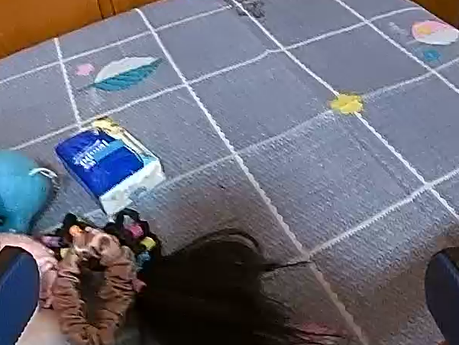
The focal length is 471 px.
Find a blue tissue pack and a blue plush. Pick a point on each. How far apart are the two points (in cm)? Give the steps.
Blue tissue pack: at (108, 161), depth ≈ 33.0 cm
Blue plush: at (17, 188), depth ≈ 28.6 cm
Gap in the image plane ≈ 5.6 cm
Depth gap = 33.0 - 28.6 = 4.4 cm
Total distance = √(gap in the image plane² + depth gap²) = √(5.6² + 4.4²) = 7.1 cm
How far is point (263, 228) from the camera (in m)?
0.304
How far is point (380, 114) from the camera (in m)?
0.379
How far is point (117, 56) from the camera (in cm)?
48.0
